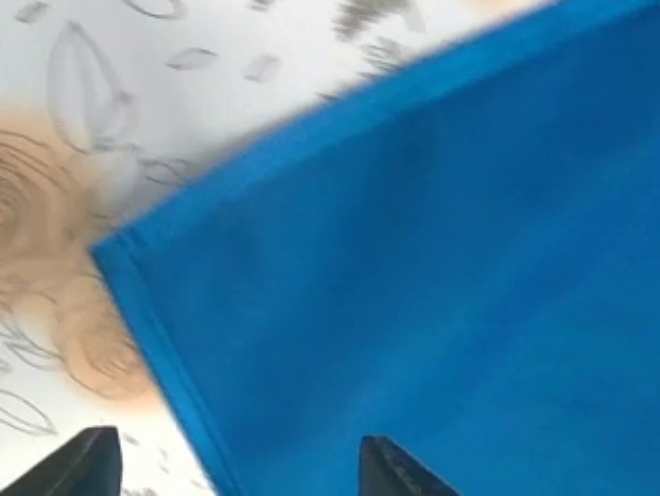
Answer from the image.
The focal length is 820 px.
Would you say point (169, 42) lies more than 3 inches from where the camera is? Yes
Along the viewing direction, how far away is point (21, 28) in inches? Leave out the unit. 6.6
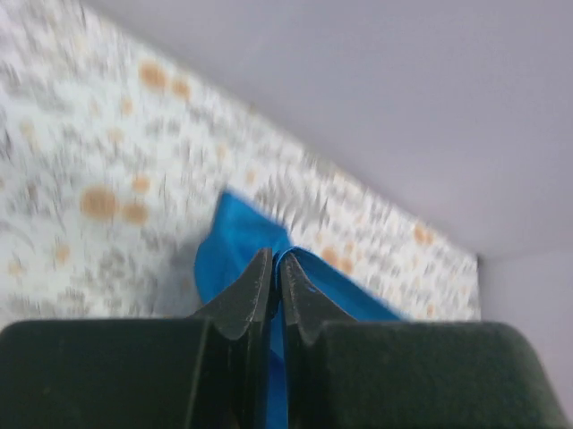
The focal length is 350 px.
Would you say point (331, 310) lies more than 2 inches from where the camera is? Yes
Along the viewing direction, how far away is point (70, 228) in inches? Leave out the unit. 14.7
